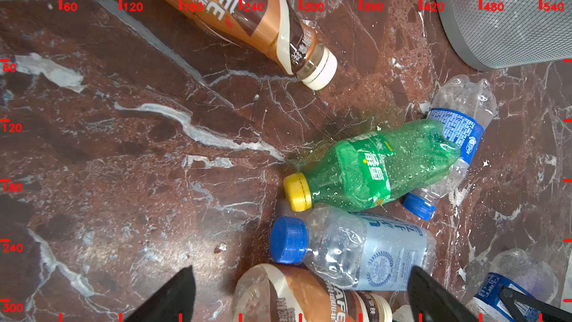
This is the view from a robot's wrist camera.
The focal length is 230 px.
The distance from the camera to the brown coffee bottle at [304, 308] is 157 millimetres.
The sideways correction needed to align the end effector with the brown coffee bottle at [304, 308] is 3 millimetres right.
